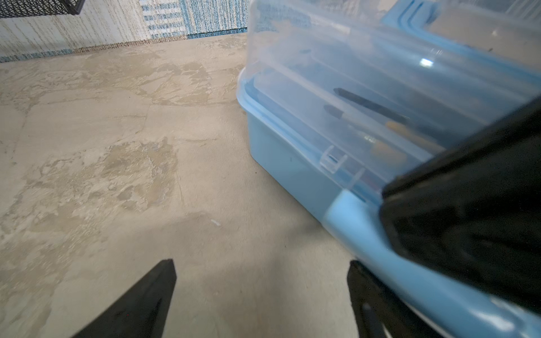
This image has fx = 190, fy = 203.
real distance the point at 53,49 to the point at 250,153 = 41 cm.
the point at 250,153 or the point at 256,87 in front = The point at 256,87.
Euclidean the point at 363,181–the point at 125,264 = 17 cm.
